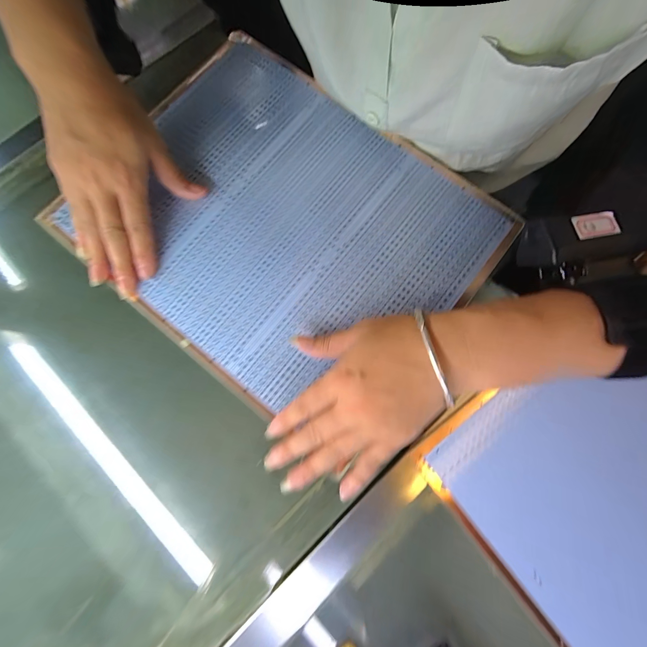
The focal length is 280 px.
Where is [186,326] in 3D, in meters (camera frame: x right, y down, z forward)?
(-0.125, 0.003, 0.256)

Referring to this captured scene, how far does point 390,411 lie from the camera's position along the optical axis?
187 millimetres

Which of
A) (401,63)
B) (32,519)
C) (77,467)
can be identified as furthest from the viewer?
(77,467)

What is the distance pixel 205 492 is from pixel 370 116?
591 mm

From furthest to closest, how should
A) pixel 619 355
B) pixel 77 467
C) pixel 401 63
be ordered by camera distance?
pixel 77 467 → pixel 401 63 → pixel 619 355

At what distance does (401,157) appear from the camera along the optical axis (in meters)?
0.286

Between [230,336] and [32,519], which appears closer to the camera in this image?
[230,336]

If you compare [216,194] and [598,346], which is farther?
[216,194]

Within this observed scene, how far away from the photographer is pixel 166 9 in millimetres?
357

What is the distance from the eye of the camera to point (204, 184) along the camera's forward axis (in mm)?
280

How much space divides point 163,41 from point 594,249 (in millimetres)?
531

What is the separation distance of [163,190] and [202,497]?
482 millimetres

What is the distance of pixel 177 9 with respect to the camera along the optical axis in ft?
1.190

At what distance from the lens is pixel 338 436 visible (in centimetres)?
20.5

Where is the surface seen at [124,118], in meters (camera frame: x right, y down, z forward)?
(-0.160, -0.165, 0.224)

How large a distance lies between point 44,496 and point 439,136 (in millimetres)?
704

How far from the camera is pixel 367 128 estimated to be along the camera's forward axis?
0.290m

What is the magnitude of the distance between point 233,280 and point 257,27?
30.9 centimetres

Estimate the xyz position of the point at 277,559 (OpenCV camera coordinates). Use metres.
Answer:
(-0.037, 0.189, 0.223)

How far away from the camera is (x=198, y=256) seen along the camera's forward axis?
268 mm

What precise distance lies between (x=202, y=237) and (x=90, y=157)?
97 millimetres

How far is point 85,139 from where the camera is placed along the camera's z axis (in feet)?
0.712
